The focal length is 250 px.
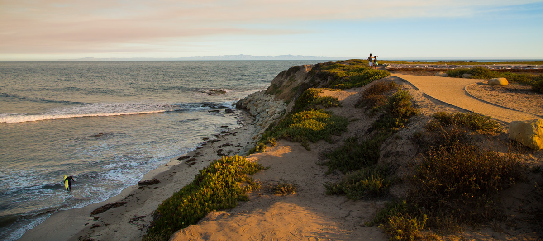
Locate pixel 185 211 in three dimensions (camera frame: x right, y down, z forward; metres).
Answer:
(-1.91, 2.02, 5.63)

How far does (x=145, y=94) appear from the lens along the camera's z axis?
3834 cm

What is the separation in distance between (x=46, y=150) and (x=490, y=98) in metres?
21.9

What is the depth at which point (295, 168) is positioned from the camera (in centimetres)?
791

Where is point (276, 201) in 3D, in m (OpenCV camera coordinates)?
(0.11, 1.87, 5.85)

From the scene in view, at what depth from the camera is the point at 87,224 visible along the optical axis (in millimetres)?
7754

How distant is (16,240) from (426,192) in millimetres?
10561

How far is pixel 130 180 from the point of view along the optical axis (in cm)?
1087

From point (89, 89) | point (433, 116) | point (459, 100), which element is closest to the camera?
point (433, 116)

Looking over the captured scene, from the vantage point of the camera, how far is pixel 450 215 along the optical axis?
444 cm

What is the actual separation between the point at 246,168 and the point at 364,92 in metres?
8.21

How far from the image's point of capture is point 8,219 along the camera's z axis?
8.05 m

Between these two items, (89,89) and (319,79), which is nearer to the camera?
(319,79)

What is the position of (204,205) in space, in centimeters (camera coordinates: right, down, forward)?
(-152, 193, 576)

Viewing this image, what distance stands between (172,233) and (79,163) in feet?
32.8

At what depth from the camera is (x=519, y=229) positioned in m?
3.99

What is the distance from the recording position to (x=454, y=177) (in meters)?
4.74

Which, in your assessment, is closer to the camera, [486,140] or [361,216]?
[361,216]

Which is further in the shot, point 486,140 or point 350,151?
point 350,151

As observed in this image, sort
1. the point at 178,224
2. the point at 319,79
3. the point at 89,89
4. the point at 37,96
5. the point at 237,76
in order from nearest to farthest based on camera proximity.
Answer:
the point at 178,224
the point at 319,79
the point at 37,96
the point at 89,89
the point at 237,76

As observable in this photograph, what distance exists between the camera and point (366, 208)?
17.3 feet

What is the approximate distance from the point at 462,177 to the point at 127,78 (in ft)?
233

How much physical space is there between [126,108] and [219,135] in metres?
15.7
